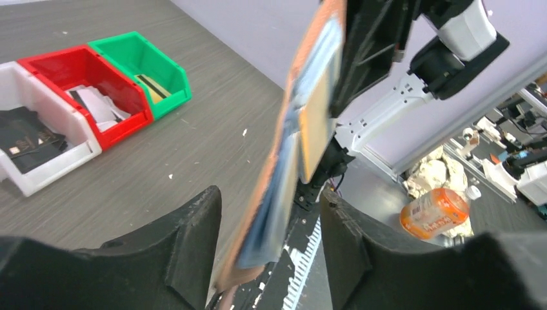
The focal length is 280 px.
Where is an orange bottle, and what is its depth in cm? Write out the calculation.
Pixel: (437, 211)
Endpoints: (432, 190), (450, 228)
Size in the image = √((450 - 432)² + (228 - 190)²) = 42 px
Physical size ≈ 10.4 cm
Depth = focal length · physical size / size in the image = 280 · 10.4 / 42 = 69.3 cm
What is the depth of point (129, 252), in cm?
5.8
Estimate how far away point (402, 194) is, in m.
0.882
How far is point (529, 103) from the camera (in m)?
0.782
